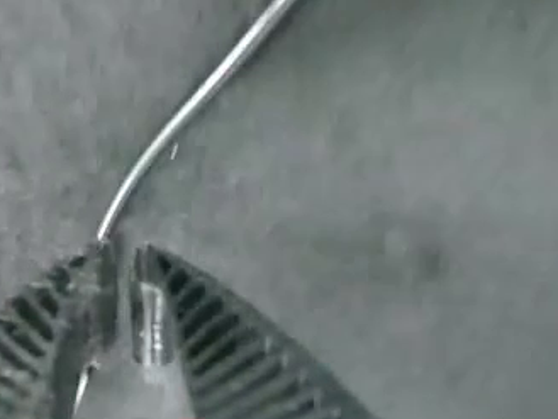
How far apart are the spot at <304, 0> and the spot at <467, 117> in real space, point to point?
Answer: roughly 4.1 cm
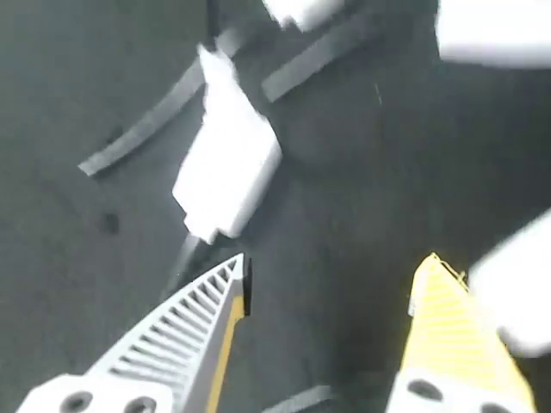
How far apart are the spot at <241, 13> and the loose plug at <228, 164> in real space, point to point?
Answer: roughly 10.8 cm
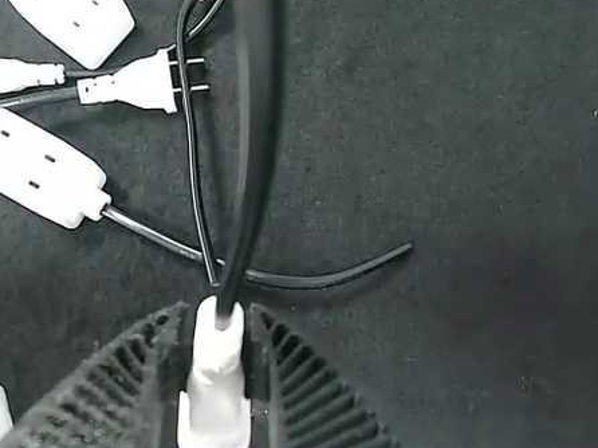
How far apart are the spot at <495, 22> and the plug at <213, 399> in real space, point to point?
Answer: roughly 20.5 cm
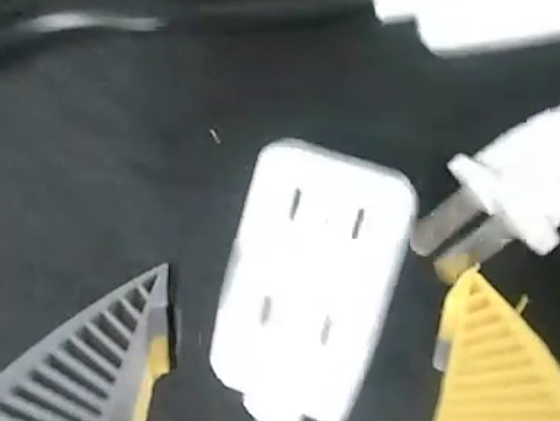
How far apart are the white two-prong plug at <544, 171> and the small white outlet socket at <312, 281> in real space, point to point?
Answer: roughly 4.6 cm
